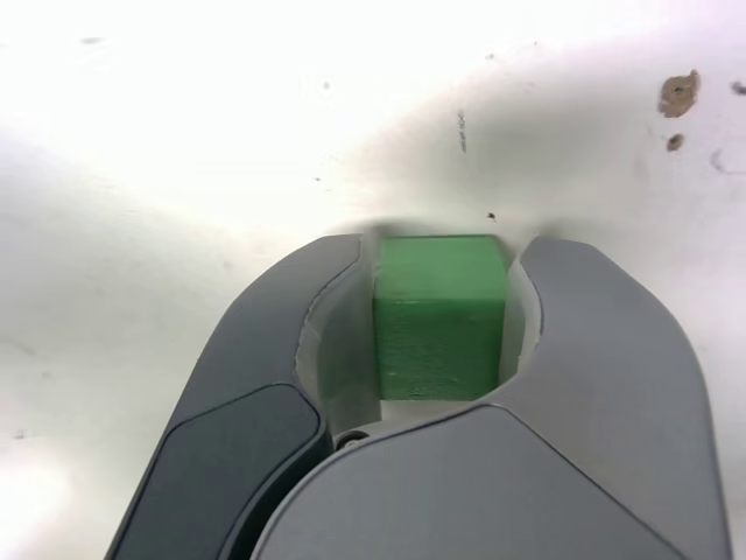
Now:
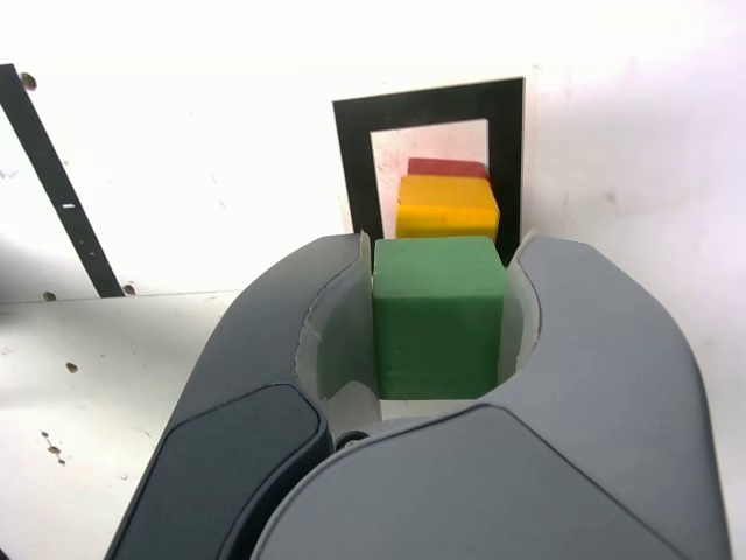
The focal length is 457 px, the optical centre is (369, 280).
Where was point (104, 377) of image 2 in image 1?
out of view
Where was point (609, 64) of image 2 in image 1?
out of view
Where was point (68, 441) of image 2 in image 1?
out of view
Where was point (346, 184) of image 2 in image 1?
out of view
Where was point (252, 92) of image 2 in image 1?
out of view
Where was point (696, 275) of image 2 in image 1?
out of view
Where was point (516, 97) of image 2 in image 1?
out of view
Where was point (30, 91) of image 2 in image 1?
out of view
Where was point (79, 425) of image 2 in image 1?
out of view
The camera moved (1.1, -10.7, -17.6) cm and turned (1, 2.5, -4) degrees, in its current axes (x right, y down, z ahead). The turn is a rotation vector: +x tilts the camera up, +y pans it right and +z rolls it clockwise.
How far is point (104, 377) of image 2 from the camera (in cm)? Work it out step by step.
Match in image 1: out of view, so can't triangulate
Depth ≈ 36.2 cm
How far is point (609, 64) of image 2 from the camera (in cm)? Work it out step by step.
Match in image 1: out of view, so can't triangulate
Depth ≈ 21.7 cm
